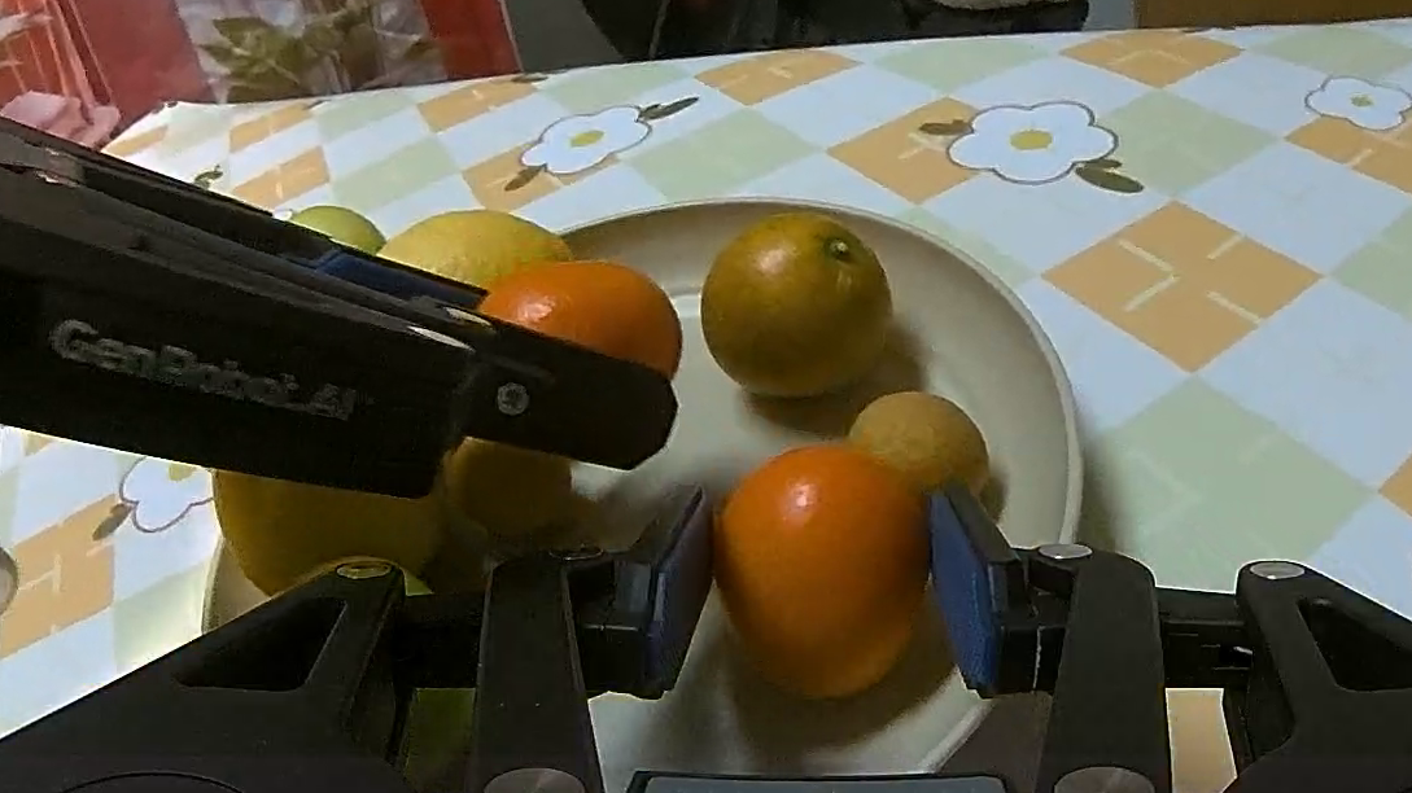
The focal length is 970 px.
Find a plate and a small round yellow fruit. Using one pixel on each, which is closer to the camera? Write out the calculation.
Plate: at (970, 345), depth ≈ 21.2 cm
Small round yellow fruit: at (913, 432), depth ≈ 18.1 cm
Comparison: 18.1 < 21.2
Closer to the camera: small round yellow fruit
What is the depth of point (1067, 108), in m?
0.33
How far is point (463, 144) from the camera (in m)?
0.40
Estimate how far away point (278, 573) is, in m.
0.17
